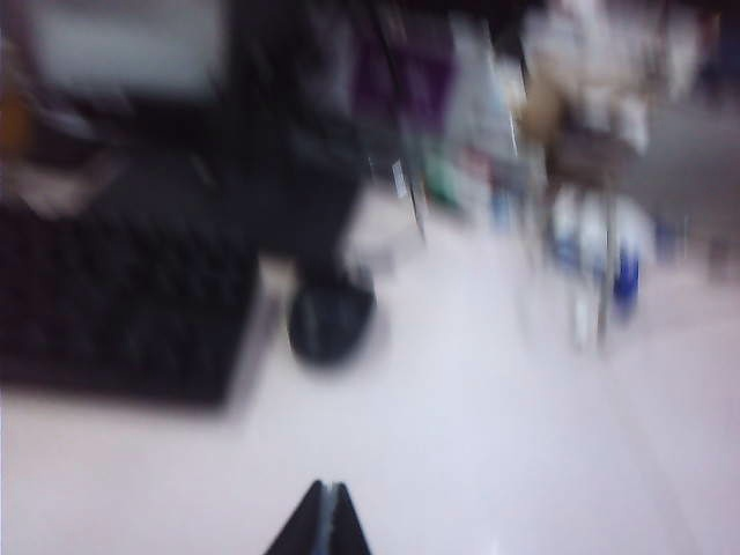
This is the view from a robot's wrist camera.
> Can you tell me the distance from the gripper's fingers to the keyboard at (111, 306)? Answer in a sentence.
Measured at the fingertips, my distance to the keyboard at (111, 306) is 26.7 cm.
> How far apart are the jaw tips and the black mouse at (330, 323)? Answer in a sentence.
Right now, the black mouse at (330, 323) is 26.2 cm from the gripper tips.
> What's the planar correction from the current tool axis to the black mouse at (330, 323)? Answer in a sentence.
To line the gripper up with the black mouse at (330, 323) in its own frame, it should move 2.7 cm left and 11.9 cm down.
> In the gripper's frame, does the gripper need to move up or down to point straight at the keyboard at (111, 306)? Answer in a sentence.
In the gripper frame, the vertical direction toward the keyboard at (111, 306) is down.
